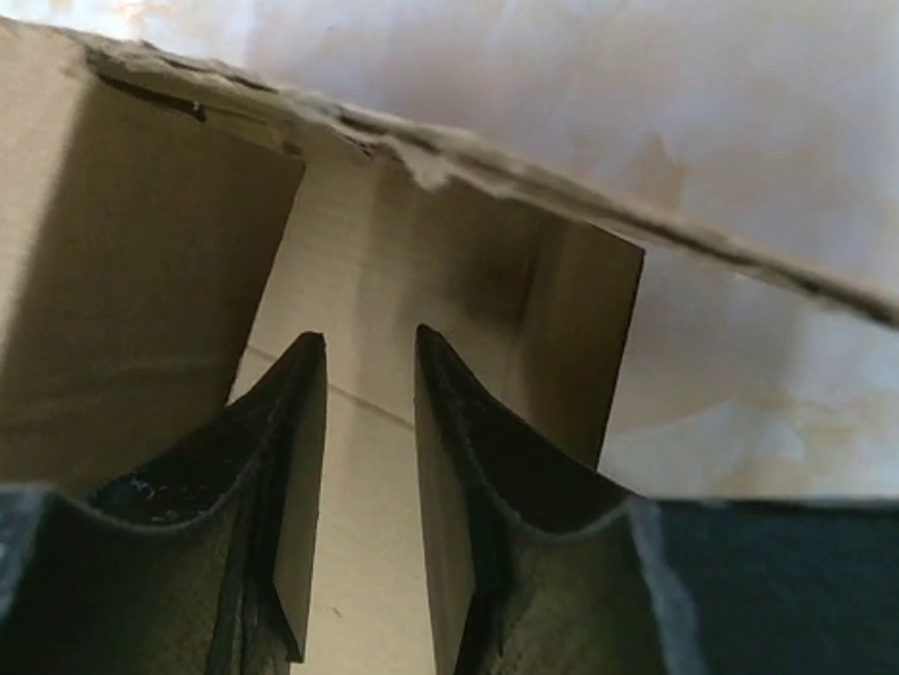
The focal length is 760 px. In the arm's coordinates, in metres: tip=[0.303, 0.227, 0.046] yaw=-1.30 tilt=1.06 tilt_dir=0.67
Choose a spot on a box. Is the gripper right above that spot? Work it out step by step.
Box: pixel (54, 239)
Where the gripper would land: (371, 348)
Gap right in the picture ≈ 0.020 m (measured parallel to the ground, though from here the point appears left of the landing spot)
Gap up in the picture ≈ 0.016 m
Picture right, in the arm's axes = (cos(yaw), sin(yaw)) = (cos(-1.30), sin(-1.30)) = (0.267, -0.964)
Picture up, in the arm's axes = (-sin(yaw), cos(yaw)) = (0.964, 0.267)
Move = gap right × picture right + gap up × picture up = 0.020 × (0.267, -0.964) + 0.016 × (0.964, 0.267) = (0.021, -0.015) m
Target = tip + move = (0.303, 0.227) + (0.021, -0.015) = (0.324, 0.212) m
Length of the move = √(0.021² + (-0.015)²) = 0.026 m
Lined up (within 0.02 m)? 0.026 ≥ 0.02, so no
